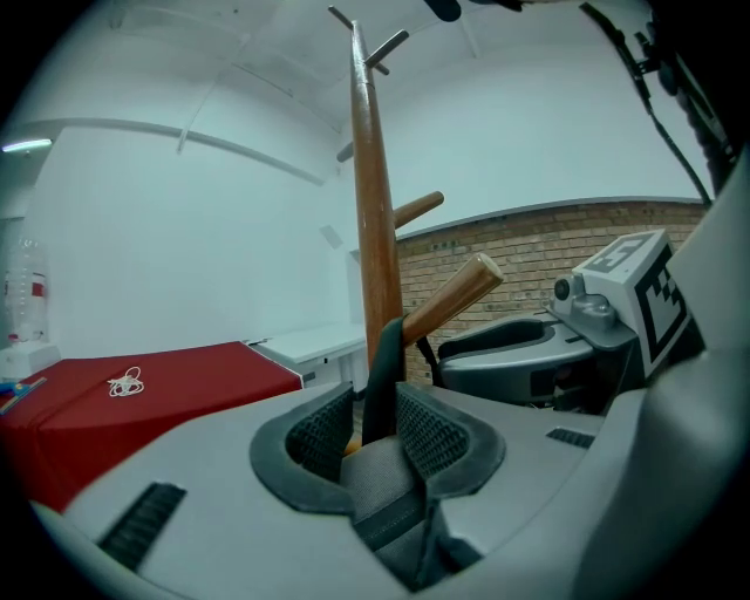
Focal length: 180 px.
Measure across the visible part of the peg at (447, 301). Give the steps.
True span ~ 1.6 cm
Opposite edges: (438, 288), (457, 315)
Span in the image = sqrt((457 - 438)**2 + (315 - 288)**2) = 33 px
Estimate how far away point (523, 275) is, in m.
0.919
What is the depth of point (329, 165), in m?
1.531
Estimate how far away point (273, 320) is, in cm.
111.9
